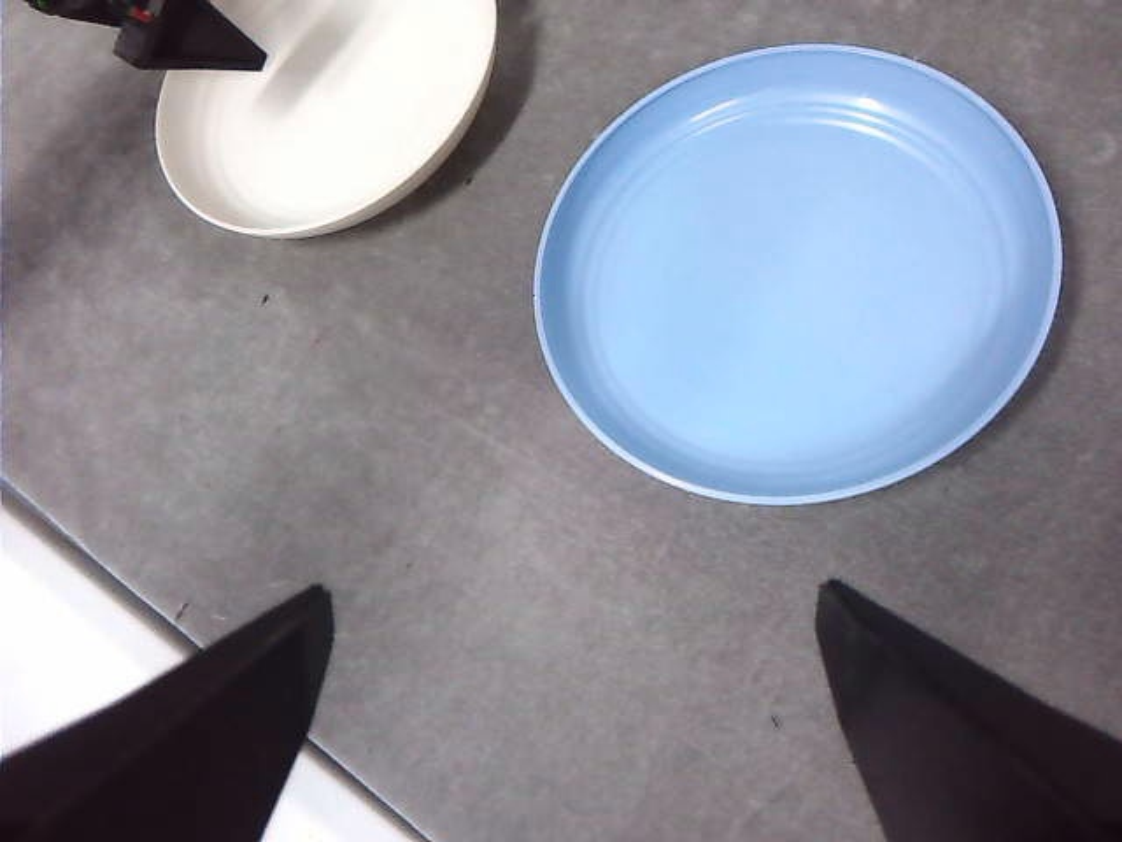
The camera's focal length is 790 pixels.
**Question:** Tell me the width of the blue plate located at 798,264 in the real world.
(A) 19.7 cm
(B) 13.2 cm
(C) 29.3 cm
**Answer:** (A) 19.7 cm

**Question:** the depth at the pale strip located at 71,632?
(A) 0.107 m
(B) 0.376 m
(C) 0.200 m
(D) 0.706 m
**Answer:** (B) 0.376 m

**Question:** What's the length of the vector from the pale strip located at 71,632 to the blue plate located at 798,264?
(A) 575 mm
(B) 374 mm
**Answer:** (B) 374 mm

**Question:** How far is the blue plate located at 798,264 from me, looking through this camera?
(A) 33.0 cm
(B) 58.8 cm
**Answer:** (A) 33.0 cm

